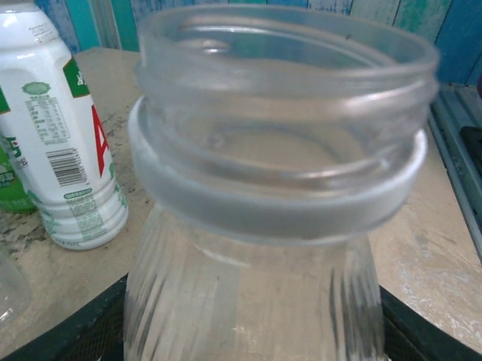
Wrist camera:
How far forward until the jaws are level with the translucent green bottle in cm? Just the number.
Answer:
15.6
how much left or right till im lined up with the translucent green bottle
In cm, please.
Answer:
20.9 left
